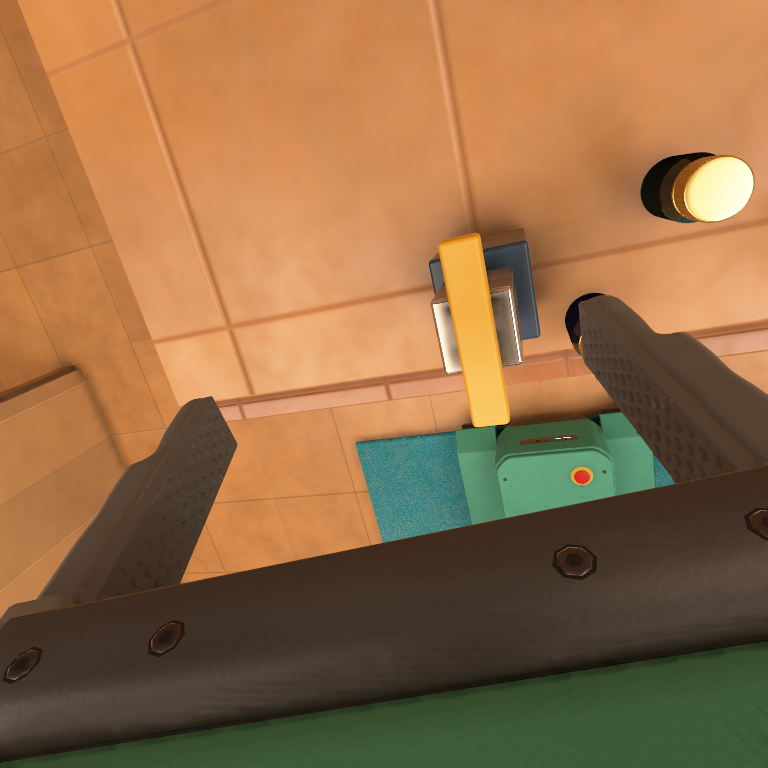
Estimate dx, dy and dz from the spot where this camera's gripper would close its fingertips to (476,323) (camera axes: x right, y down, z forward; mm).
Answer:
(34, -22, 48)

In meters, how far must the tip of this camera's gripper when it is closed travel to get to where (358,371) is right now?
0.233

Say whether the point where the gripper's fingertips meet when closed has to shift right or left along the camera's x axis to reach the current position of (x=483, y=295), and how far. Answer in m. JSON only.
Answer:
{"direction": "right", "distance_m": 0.036}

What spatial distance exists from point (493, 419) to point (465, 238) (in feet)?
0.249

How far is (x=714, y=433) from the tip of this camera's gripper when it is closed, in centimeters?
8.7

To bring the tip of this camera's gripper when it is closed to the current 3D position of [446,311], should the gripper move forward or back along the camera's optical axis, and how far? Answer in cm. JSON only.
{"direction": "forward", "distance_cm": 5.7}

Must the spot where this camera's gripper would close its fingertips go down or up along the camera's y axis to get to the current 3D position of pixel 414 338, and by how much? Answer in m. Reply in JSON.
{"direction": "up", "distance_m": 0.031}

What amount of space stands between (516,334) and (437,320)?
33mm

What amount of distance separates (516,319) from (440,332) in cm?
3.2

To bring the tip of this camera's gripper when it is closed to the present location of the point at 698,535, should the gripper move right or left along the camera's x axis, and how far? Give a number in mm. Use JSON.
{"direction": "right", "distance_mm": 31}

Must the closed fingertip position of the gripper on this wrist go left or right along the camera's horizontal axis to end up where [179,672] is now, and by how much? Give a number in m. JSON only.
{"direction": "left", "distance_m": 0.027}

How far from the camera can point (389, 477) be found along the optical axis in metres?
1.512

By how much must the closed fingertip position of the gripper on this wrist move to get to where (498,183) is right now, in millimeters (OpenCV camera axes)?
(68, -124, 162)

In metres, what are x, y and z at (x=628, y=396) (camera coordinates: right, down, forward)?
(0.056, 0.003, 0.116)

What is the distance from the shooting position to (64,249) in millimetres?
1507

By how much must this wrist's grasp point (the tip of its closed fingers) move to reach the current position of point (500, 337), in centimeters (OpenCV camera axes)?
(4.5, -1.8, 5.6)

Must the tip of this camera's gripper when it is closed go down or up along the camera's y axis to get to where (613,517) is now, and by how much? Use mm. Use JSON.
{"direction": "down", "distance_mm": 18}

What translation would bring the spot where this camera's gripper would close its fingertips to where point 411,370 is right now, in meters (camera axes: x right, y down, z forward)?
(0.017, -0.008, 0.222)

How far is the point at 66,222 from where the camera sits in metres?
1.472

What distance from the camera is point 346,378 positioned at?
0.389m
